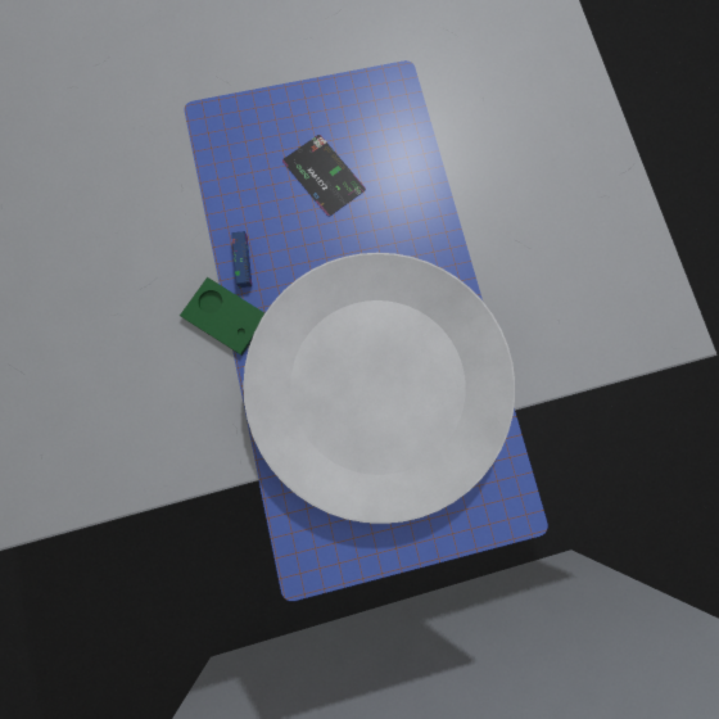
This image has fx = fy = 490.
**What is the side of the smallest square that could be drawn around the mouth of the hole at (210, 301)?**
2.5 cm

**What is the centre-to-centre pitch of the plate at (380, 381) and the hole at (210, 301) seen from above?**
19.5 cm

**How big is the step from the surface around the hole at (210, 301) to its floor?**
0.6 cm

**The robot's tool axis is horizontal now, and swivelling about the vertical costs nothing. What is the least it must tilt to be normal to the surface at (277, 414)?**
56 degrees

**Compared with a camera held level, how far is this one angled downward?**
80 degrees

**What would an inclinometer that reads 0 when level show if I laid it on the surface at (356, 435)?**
0 degrees

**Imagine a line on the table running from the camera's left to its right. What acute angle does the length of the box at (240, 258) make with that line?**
83 degrees

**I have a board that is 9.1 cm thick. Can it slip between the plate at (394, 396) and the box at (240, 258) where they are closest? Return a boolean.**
false

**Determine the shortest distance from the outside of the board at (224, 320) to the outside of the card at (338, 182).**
12.9 cm

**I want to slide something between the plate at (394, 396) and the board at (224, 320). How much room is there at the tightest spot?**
2.3 cm

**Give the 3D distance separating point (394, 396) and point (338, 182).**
24.5 cm

